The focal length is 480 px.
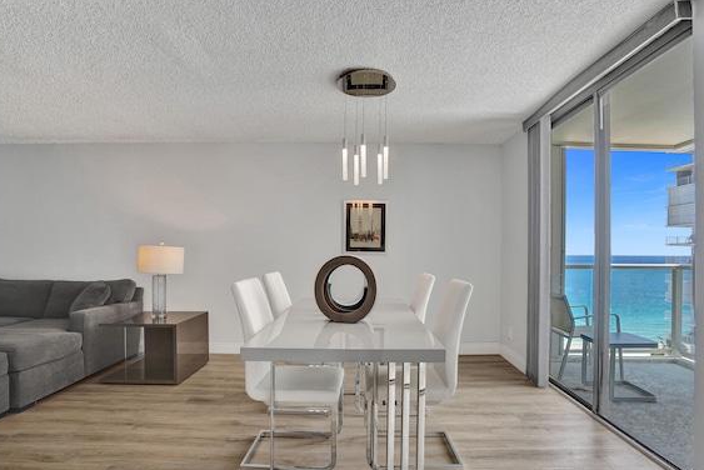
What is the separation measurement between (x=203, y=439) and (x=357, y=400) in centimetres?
111

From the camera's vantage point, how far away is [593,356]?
10.6 ft

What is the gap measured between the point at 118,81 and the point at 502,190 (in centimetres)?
381

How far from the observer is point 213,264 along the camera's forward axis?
532cm

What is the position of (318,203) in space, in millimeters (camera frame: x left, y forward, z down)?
(369, 5285, -351)

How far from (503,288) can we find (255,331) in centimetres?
352

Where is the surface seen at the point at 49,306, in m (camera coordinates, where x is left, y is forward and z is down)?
(3.02, 4.85, 0.72)

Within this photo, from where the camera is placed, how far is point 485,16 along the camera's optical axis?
2.37m

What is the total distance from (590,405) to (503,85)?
2365 millimetres

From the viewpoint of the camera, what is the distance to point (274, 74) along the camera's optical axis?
127 inches

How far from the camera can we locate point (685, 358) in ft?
7.86

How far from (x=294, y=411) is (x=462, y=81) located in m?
2.55

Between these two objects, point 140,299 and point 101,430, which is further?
point 140,299

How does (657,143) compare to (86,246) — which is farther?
(86,246)

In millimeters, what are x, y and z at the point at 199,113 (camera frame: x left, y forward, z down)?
(1311, 4168, -1050)

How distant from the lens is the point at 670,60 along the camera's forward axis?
2566 millimetres

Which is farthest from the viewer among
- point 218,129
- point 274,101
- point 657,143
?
point 218,129

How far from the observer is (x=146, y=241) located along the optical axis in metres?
5.35

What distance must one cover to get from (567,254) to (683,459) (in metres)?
1.68

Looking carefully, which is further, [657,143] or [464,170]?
[464,170]

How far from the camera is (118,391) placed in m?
3.89

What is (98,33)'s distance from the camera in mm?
2607

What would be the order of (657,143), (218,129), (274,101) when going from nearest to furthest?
(657,143)
(274,101)
(218,129)
